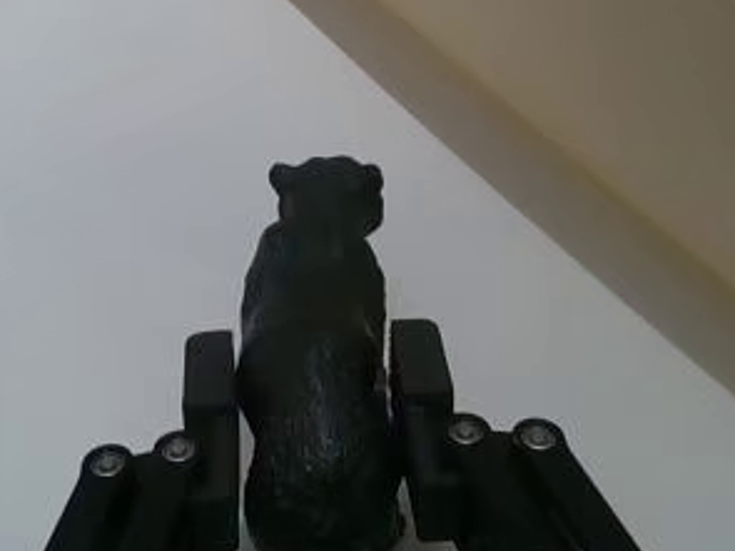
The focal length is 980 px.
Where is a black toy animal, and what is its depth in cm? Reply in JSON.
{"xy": [312, 352], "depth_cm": 16.1}
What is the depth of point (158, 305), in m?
0.234
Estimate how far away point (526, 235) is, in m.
0.240
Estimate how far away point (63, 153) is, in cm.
26.2
